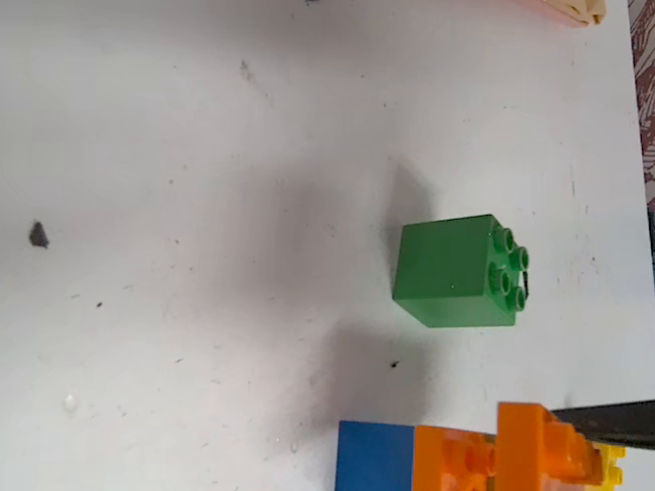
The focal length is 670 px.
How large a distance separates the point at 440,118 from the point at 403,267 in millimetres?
79

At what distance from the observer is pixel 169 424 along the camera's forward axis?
0.569 ft

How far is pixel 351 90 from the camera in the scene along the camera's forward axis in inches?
10.19

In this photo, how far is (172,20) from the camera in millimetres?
187

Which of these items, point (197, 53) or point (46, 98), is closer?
point (46, 98)

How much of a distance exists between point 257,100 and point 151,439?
0.102 m

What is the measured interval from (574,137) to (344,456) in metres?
0.331

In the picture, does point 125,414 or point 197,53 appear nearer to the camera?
point 125,414

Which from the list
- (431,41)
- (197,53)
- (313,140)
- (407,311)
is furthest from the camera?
(431,41)

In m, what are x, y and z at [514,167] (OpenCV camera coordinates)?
(0.104, -0.040, 0.392)

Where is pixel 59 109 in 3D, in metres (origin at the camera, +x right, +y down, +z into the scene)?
(-0.063, -0.029, 0.155)

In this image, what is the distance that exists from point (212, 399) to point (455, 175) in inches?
7.17

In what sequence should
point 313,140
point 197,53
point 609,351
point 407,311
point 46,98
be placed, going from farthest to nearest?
1. point 609,351
2. point 407,311
3. point 313,140
4. point 197,53
5. point 46,98

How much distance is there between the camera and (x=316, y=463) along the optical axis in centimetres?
22.3

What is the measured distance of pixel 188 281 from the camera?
0.183m

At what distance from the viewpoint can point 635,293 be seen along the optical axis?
60.2 cm

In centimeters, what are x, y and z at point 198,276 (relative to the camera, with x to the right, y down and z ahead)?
(-3.6, 0.8, 18.6)

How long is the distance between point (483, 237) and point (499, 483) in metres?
0.104

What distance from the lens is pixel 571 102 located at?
1.589ft

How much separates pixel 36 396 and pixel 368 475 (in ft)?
0.393

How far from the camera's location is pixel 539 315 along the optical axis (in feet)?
1.341

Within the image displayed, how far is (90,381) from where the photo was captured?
0.511 ft

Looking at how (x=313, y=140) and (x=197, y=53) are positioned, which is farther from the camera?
(x=313, y=140)
